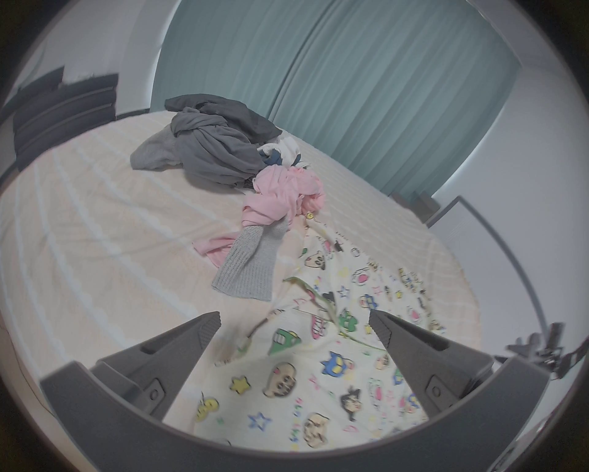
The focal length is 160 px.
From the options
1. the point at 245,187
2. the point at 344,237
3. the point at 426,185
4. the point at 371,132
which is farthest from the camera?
the point at 426,185

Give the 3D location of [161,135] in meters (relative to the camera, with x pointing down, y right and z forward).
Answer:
(-0.215, -0.284, 0.243)

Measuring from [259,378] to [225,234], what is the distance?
8.16 inches

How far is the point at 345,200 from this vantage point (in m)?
0.626

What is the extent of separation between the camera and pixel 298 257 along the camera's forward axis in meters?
0.303

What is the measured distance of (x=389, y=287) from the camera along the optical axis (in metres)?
0.381

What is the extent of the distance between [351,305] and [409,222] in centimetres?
88.5

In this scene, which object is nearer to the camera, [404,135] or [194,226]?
[194,226]

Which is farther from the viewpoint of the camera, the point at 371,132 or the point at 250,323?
the point at 371,132

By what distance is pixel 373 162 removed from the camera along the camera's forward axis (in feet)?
4.115

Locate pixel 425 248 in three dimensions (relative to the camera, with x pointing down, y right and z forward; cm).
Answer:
(6.6, 69.7, 69.5)

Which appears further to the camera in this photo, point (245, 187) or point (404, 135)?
point (404, 135)

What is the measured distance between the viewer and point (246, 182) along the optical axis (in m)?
0.348

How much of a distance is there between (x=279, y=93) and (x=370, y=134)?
0.828 m

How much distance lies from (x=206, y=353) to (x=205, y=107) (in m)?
0.427

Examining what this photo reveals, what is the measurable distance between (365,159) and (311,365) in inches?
59.22

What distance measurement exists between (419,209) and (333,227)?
1.449 m

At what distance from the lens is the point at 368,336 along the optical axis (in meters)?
0.250

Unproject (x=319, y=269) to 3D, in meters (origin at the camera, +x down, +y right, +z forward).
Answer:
(0.056, 0.042, 0.261)

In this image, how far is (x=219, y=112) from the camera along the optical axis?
26.0 centimetres

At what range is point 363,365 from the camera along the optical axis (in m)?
0.209

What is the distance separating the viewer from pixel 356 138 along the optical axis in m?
1.160

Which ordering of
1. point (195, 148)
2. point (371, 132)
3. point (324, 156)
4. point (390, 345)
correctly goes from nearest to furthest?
1. point (390, 345)
2. point (195, 148)
3. point (324, 156)
4. point (371, 132)
